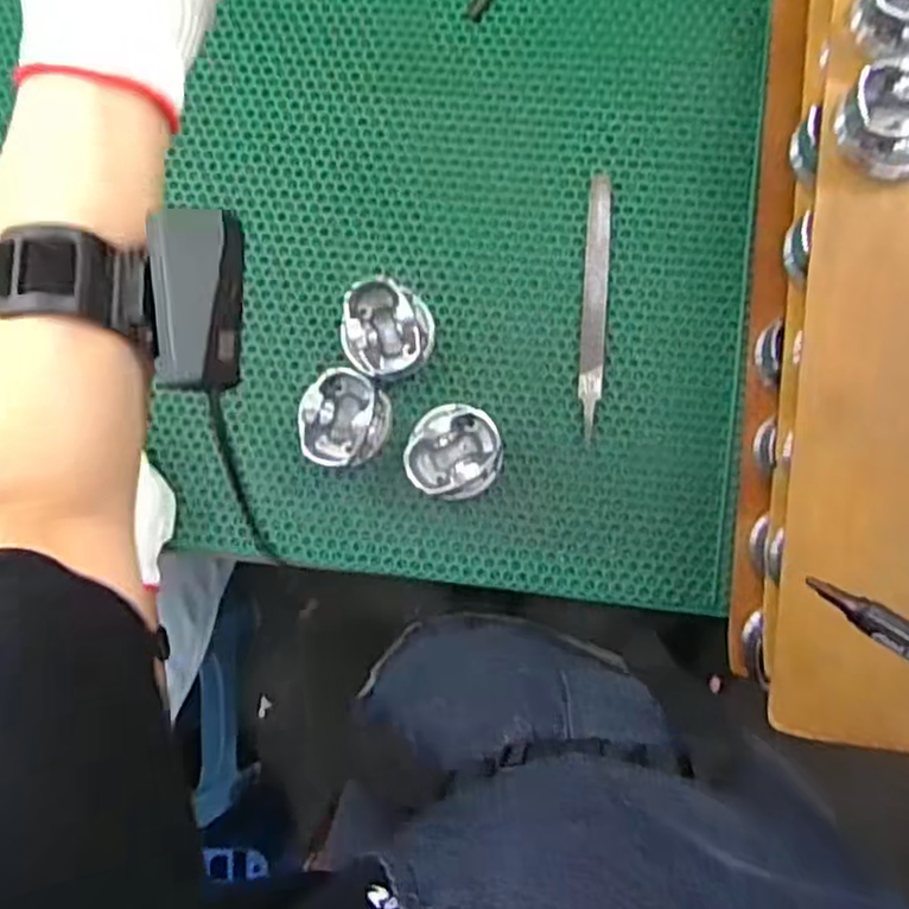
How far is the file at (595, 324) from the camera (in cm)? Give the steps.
Opposite edges: (601, 173), (588, 442)
Actual size: about 24.0 cm
Apparent size = sqrt((601 - 588)^2 + (442 - 173)^2) = 269 px
Focal length: about 810 px
Distance from the camera = focal length * actual size / apparent size = 810 * 24.0 / 269 = 72.3 cm
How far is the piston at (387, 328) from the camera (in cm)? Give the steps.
Opposite edges: (384, 276), (384, 380)
Actual size: about 9.1 cm
Apparent size = 380 - 276 = 104 px
Distance from the camera = focal length * actual size / apparent size = 810 * 9.1 / 104 = 70.9 cm
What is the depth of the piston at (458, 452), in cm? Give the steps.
Opposite edges: (403, 452), (503, 452)
Actual size: about 8.7 cm
Apparent size = 503 - 403 = 100 px
Distance from the camera = focal length * actual size / apparent size = 810 * 8.7 / 100 = 70.5 cm
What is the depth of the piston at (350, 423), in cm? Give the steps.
Opposite edges: (344, 366), (344, 468)
Actual size: about 9.0 cm
Apparent size = 468 - 366 = 102 px
Distance from the camera = focal length * actual size / apparent size = 810 * 9.0 / 102 = 71.5 cm
